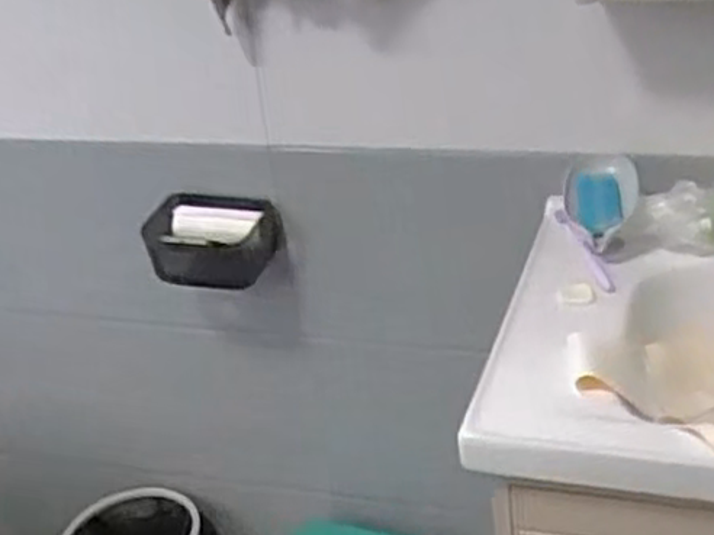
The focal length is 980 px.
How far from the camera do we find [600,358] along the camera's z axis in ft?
3.019

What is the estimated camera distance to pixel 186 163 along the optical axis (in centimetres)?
124.0

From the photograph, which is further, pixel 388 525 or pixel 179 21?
pixel 388 525

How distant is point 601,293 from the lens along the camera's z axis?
0.980 metres

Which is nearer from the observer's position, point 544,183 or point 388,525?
point 544,183

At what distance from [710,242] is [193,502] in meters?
0.936

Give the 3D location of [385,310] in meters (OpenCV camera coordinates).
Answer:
(0.039, 0.059, 1.349)

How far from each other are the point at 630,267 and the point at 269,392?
2.054ft

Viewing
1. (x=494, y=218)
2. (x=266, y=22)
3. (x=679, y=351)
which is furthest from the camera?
(x=494, y=218)

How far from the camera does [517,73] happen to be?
131.8cm

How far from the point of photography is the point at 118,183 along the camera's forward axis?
1.308 m

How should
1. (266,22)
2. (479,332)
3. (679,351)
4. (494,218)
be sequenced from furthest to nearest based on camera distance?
(479,332) → (494,218) → (266,22) → (679,351)

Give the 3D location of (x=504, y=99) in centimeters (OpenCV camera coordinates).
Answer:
(20.7, -23.7, 136.8)

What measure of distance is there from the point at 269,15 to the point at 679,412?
24.46 inches

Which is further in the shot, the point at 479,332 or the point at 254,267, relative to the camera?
the point at 479,332

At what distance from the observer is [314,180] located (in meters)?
1.218

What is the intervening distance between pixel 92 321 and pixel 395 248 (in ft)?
1.609

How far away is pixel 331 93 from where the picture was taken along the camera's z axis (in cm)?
126.8

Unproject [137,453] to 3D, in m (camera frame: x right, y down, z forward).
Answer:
(-0.341, 0.290, 1.582)

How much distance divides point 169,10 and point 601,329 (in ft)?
2.014

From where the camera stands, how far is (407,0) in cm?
109.2

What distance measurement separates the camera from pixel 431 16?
3.744 feet

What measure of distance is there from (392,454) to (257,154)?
1.868 feet
